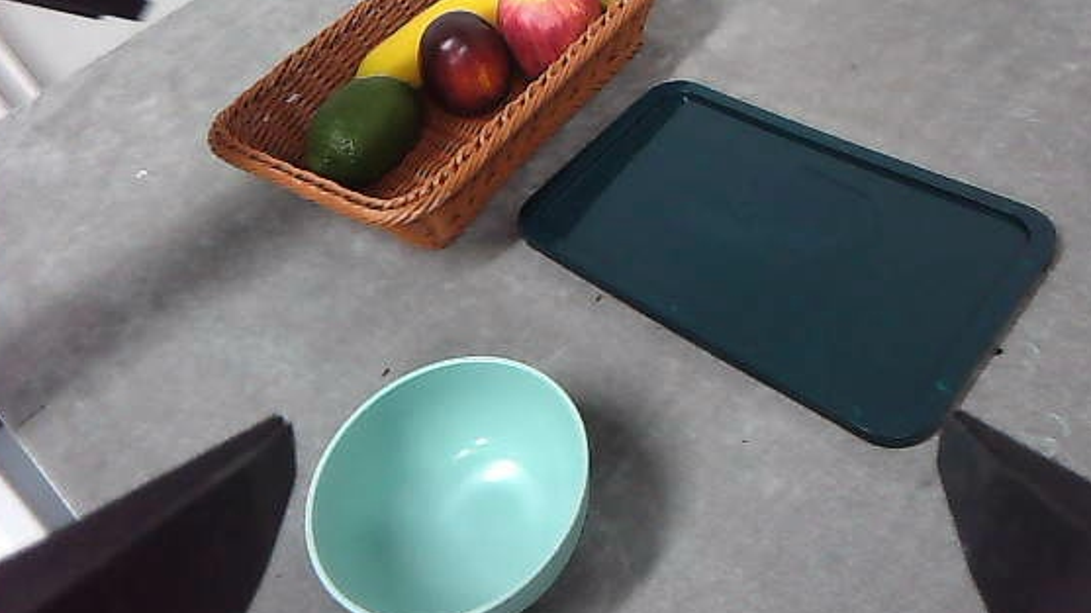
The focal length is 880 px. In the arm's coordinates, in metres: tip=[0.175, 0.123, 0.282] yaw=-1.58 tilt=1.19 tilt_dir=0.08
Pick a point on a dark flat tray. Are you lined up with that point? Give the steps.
Dark flat tray: at (788, 255)
Spot straight below the gripper: below the picture
Gap right in the picture ≈ 0.042 m
Gap up in the picture ≈ 0.268 m
Picture right, in the arm's axes = (cos(yaw), sin(yaw)) = (cos(-1.58), sin(-1.58)) = (-0.009, -1.000)
Picture up, in the arm's axes = (-sin(yaw), cos(yaw)) = (1.000, -0.009)
Move = gap right × picture right + gap up × picture up = 0.042 × (-0.009, -1.000) + 0.268 × (1.000, -0.009) = (0.268, -0.044) m
New position = tip + move = (0.175, 0.123) + (0.268, -0.044) = (0.443, 0.079) m
Distance to move = √(0.268² + (-0.044)²) = 0.272 m
Lined up (within 0.02 m)? 0.272 ≥ 0.02, so no
